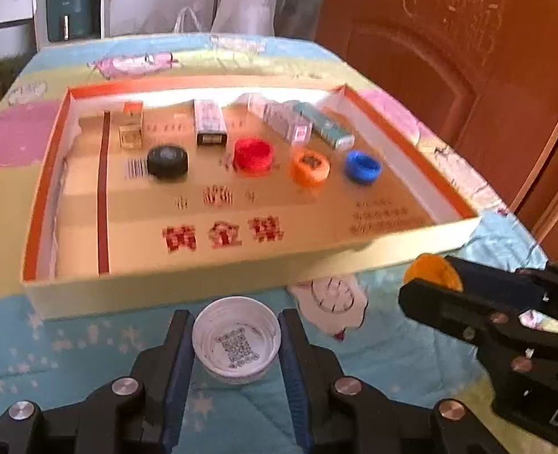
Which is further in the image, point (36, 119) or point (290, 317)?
point (36, 119)

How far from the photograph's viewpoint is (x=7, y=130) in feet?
0.83

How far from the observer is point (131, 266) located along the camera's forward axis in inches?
7.23

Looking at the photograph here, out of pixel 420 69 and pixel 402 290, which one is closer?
pixel 402 290

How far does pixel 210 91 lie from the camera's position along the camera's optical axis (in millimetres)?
327

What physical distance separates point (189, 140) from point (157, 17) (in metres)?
1.89

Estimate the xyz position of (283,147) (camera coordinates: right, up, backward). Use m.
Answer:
(0.005, 0.069, -0.297)

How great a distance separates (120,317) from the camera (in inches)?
6.33

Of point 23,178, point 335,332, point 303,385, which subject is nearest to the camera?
point 303,385

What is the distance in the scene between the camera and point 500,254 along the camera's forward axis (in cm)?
26.7

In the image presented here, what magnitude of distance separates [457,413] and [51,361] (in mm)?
167

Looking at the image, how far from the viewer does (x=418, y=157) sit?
0.29 m

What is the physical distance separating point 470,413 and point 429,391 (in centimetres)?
11.7

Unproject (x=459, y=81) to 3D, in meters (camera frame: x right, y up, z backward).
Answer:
(0.383, 0.298, -0.611)

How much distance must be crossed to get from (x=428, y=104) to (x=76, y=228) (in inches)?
29.49

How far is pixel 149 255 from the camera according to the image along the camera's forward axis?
0.19 meters

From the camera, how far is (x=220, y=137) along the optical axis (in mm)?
275

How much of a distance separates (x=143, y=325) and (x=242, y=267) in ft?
0.19

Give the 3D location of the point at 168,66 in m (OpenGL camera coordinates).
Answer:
(-0.142, 0.215, -0.414)

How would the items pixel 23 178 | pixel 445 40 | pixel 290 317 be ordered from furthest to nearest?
pixel 445 40, pixel 23 178, pixel 290 317

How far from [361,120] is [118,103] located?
0.25 m

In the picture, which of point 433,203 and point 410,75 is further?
point 410,75

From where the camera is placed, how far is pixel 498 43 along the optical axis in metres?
0.50
